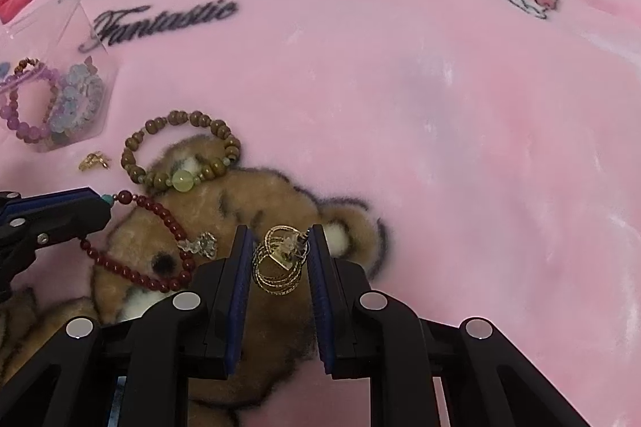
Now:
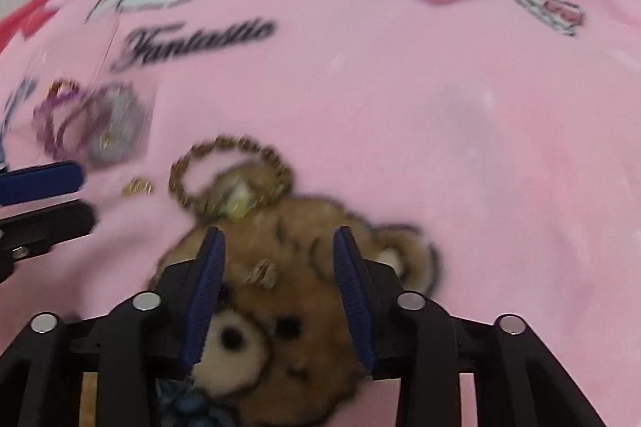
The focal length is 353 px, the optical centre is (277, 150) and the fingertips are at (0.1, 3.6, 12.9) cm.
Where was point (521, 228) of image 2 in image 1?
[479, 203]
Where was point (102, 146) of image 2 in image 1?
[63, 123]
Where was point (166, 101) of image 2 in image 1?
[126, 79]
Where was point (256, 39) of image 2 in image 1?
[218, 19]
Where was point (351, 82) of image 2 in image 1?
[307, 58]
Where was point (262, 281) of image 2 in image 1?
[203, 254]
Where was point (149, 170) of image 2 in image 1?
[105, 145]
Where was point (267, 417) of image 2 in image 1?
[202, 394]
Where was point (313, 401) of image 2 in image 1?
[250, 380]
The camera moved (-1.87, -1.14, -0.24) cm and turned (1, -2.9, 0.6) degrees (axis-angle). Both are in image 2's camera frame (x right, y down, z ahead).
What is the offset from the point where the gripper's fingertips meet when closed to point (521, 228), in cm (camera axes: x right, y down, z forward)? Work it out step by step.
Match in image 1: (479, 203)
Lens distortion: too large to triangulate
Estimated depth ≈ 13.9 cm
Right of the camera ≈ 12.0 cm
Down from the camera ≈ 3.8 cm
Offset = (right, down, depth) − fingertips = (12.0, 3.8, 13.9) − (0.1, 3.6, 12.9) = (11.9, 0.2, 1.0) cm
Is that point where the fingertips would close? no
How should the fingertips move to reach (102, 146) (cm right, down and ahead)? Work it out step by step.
Match in image 1: (63, 123)
Lens distortion: too large to triangulate
Estimated depth ≈ 23.8 cm
Right of the camera ≈ -12.9 cm
Down from the camera ≈ -0.3 cm
Offset = (right, down, depth) − fingertips = (-12.9, -0.3, 23.8) − (0.1, 3.6, 12.9) = (-13.0, -3.9, 10.9) cm
Is that point where the fingertips would close? no
